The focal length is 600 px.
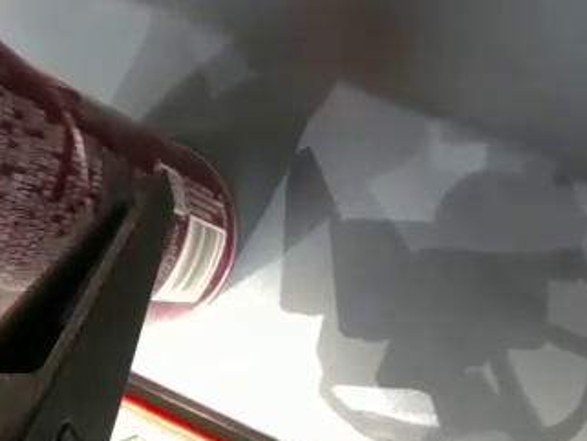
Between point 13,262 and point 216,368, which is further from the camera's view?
point 216,368

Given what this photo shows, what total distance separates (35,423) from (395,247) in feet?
0.454

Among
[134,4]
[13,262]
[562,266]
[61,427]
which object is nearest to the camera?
[61,427]

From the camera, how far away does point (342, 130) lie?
208 millimetres

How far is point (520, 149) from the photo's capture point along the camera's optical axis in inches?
7.54

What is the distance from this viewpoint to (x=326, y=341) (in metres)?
0.203

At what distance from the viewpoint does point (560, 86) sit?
0.627ft

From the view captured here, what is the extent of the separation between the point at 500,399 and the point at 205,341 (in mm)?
102

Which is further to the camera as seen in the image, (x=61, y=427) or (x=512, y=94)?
(x=512, y=94)

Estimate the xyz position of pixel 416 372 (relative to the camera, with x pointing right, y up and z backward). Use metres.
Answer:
(0.040, -0.049, -0.193)

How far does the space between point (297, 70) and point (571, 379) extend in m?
0.138

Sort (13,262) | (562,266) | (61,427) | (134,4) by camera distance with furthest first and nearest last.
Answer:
(134,4), (562,266), (13,262), (61,427)

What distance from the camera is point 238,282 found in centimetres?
21.5

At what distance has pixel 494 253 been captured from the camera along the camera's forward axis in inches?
7.42

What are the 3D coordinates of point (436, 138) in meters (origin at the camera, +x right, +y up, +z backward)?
(0.048, 0.028, -0.199)

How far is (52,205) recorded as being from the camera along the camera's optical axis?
12.3 cm

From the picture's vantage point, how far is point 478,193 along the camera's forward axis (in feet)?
0.633

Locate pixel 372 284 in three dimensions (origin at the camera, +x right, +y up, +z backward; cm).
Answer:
(2.6, -2.1, -19.8)

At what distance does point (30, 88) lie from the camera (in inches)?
4.62

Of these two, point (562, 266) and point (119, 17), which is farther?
point (119, 17)

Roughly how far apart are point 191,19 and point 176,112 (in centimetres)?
3.7

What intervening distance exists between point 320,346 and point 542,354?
0.235 feet

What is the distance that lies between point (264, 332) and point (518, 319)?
0.280ft
